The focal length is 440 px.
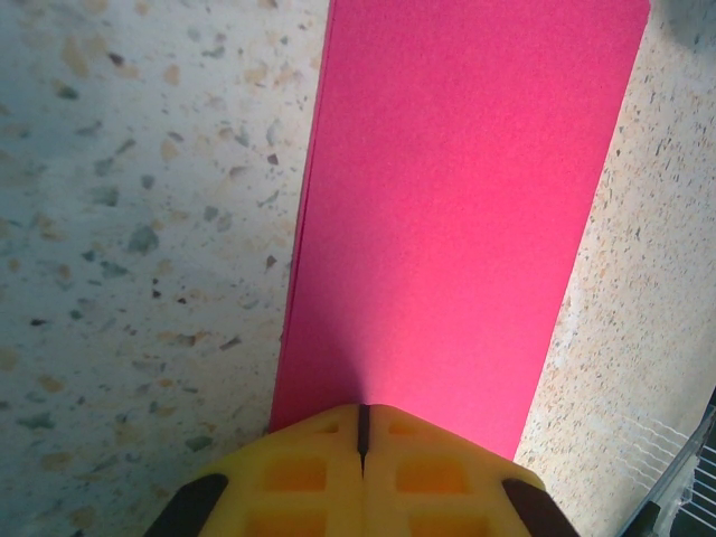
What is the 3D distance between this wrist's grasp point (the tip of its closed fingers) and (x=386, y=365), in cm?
1.4

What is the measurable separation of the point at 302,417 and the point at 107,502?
33mm

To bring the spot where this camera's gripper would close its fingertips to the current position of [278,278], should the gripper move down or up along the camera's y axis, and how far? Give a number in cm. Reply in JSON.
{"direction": "up", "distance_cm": 3.3}

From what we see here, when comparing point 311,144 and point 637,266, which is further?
point 637,266

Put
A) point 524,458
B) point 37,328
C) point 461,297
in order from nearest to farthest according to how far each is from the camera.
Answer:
1. point 37,328
2. point 461,297
3. point 524,458

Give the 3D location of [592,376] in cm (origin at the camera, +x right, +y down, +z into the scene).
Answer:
(10.3, 4.7, 18.9)

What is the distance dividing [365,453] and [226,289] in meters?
0.033

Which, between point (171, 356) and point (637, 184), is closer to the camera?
point (171, 356)

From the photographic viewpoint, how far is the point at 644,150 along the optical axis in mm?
149

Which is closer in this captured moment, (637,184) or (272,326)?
(272,326)

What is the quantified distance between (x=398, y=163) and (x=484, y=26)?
0.031 metres

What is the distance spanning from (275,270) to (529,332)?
9.5cm

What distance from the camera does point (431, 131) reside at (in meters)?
0.080

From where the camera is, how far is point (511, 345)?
129mm

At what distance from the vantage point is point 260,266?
67 millimetres

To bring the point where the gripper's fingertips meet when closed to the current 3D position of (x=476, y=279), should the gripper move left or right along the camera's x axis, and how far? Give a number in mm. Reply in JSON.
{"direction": "right", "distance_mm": 27}

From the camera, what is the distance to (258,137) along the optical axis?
0.061m

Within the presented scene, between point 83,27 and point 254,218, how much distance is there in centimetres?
2.9

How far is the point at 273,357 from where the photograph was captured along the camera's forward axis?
74 mm

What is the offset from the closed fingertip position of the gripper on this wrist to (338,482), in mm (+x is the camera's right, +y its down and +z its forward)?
(-4, -4, -32)

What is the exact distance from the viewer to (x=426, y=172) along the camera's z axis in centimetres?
8.3

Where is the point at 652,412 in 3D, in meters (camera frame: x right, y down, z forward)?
(0.207, 0.101, 0.302)

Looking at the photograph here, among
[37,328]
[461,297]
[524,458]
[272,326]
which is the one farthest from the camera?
[524,458]

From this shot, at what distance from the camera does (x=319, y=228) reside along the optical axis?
0.236 feet

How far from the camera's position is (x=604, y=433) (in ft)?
0.769

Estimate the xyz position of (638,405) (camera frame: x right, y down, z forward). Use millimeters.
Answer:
(173, 85, 267)

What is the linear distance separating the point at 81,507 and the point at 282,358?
0.115 ft
